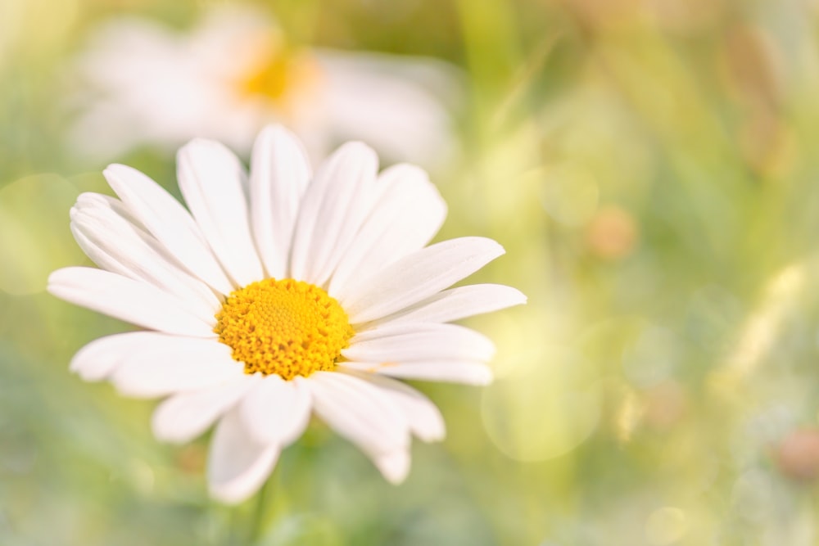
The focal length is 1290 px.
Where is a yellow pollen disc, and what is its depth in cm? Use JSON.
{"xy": [282, 327], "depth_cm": 13.1}
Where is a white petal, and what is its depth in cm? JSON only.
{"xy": [126, 301], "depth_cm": 12.1}
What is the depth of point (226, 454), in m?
0.115
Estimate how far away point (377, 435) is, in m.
0.112
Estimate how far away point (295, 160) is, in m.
0.147
